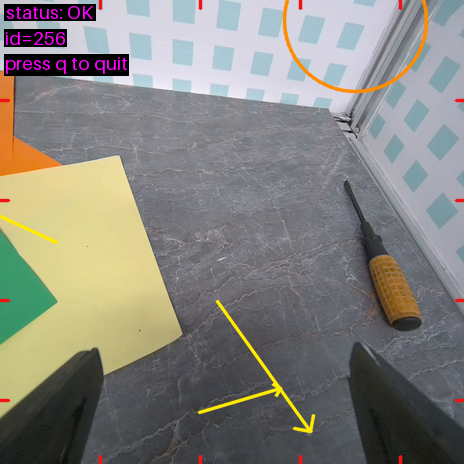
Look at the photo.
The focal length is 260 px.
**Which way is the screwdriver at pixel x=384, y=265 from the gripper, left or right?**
right

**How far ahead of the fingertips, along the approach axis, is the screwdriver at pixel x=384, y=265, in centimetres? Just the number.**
12.2

